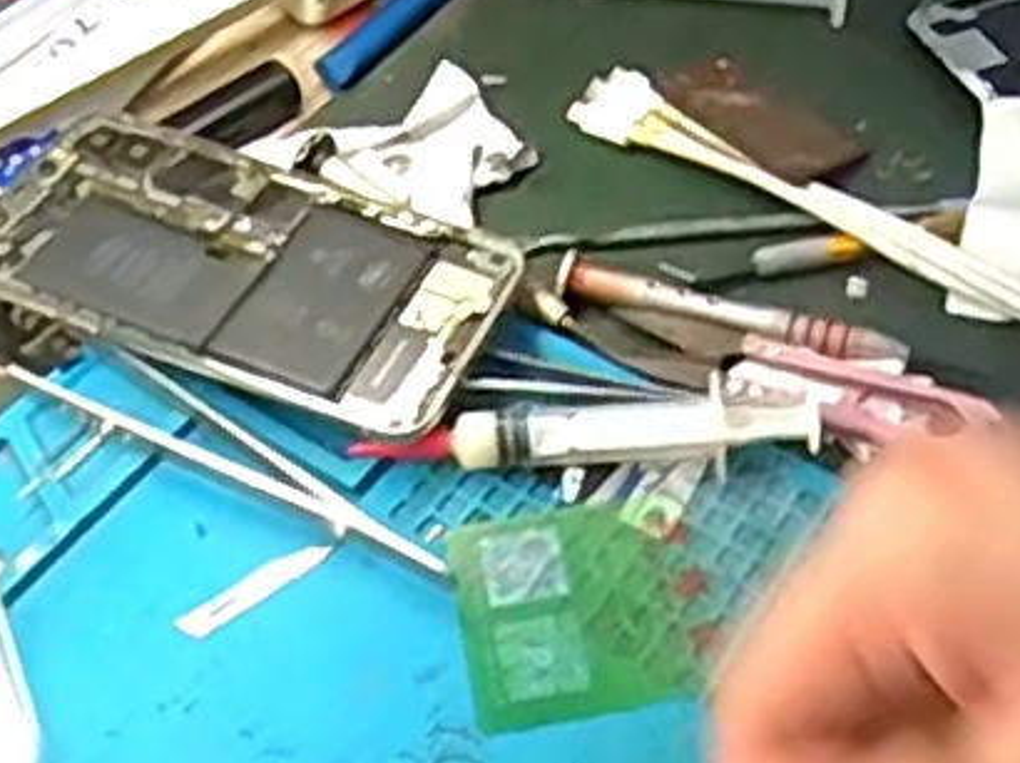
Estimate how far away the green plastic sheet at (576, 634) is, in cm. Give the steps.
Opposite edges: (461, 639), (690, 596)
Physical span ≈ 5.3 cm
Span in the image = sqrt((690 - 461)^2 + (639 - 596)^2) = 233 px
Focal length ≈ 1440 px
Depth = focal length * physical span / span in the image = 1440 * 5.3 / 233 = 32.8 cm
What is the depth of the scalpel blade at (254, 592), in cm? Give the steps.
Opposite edges: (184, 635), (325, 545)
Physical span ≈ 3.9 cm
Span in the image = sqrt((325 - 184)^2 + (635 - 545)^2) = 167 px
Depth = focal length * physical span / span in the image = 1440 * 3.9 / 167 = 33.6 cm
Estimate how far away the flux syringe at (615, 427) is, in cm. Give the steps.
Opposite edges: (348, 449), (822, 416)
Physical span ≈ 11.7 cm
Span in the image = sqrt((822 - 348)^2 + (449 - 416)^2) = 475 px
Depth = focal length * physical span / span in the image = 1440 * 11.7 / 475 = 35.5 cm
